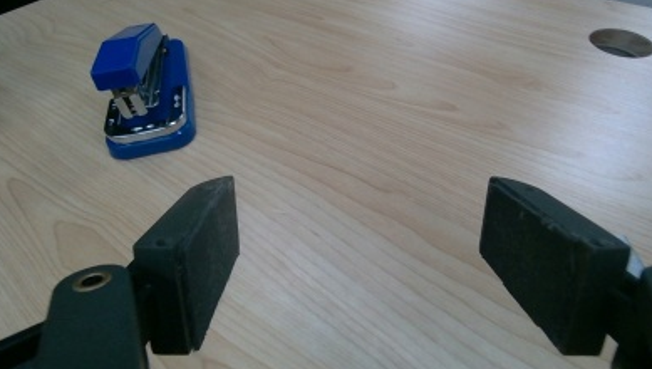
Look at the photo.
### Tell me how far into the scene the spot at (x=626, y=140) sits, measured from the camera. In centimetres, please. Format: JSON
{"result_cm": 23.4}

### Estimate the true distance between the spot at (x=51, y=269) and the spot at (x=505, y=170). In centimetres, please. Format: JSON
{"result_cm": 26.4}

### Next: depth of the spot at (x=352, y=4) minus depth of the spot at (x=280, y=277). In centimetres, please. Format: JSON
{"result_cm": 19.0}

